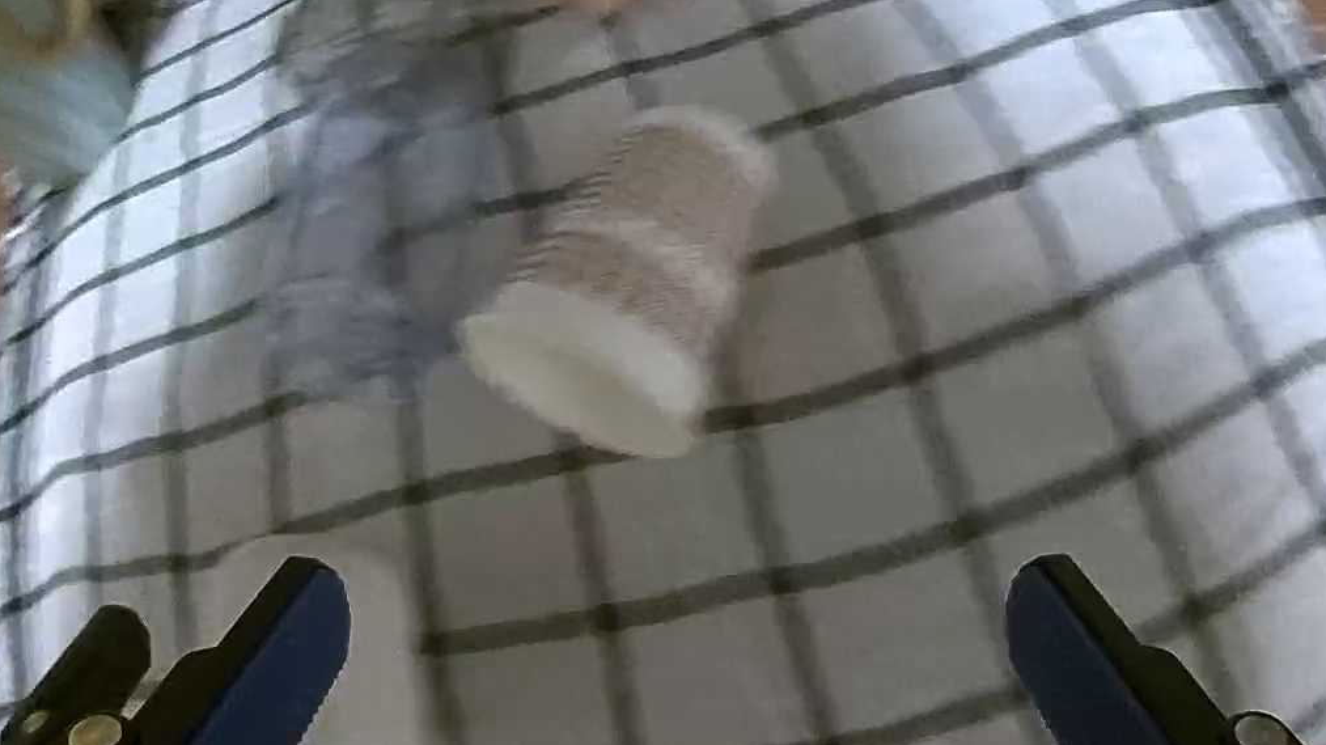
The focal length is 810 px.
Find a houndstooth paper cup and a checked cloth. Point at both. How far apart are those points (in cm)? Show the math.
Houndstooth paper cup: pixel (601, 333), depth ≈ 20.1 cm
Checked cloth: pixel (1104, 279), depth ≈ 24.4 cm
Gap across the image ≈ 16.3 cm
Depth gap = 24.4 − 20.1 = 4.3 cm
Straight-line distance = √(gap across the image² + depth gap²) = √(16.3² + 4.3²) = 16.9 cm
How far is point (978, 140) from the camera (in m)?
0.275
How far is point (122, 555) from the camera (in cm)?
28.5
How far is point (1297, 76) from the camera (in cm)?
25.0
